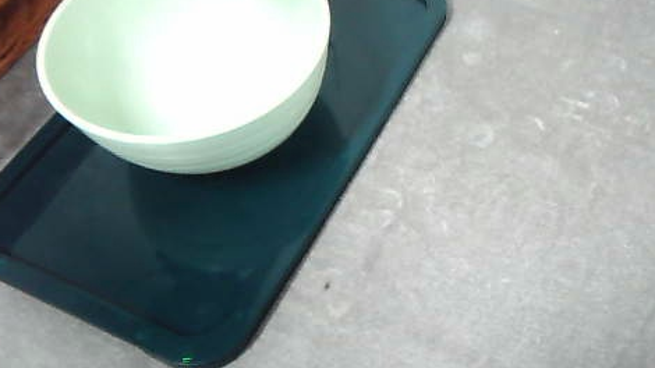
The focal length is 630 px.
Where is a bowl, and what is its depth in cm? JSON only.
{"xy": [181, 56], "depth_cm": 34.0}
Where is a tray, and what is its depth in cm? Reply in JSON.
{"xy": [176, 264], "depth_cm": 29.8}
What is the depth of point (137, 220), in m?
0.310
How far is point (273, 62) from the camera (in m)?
0.333
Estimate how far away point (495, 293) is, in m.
0.291
